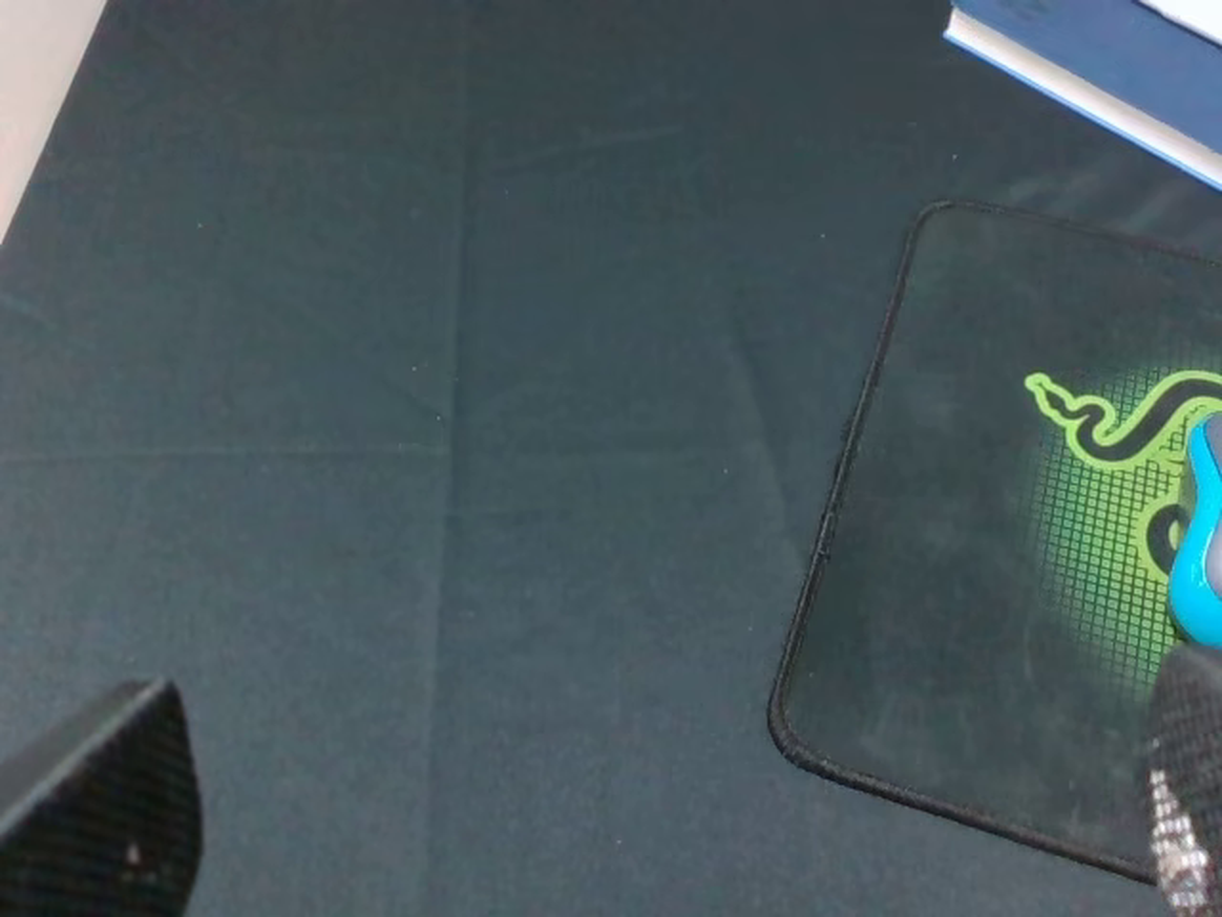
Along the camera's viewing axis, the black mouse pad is 15 inches out.
